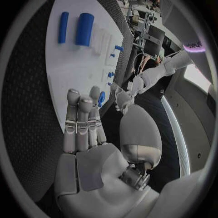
Distance of pixel (74, 58) from the lens? Measure in centimeters. around 11.7 centimetres
Distance of pixel (61, 76) from the lens? Measure in centimeters. around 10.8 centimetres
Distance of pixel (72, 58) from the lens? Measure in centimeters. around 11.3 centimetres
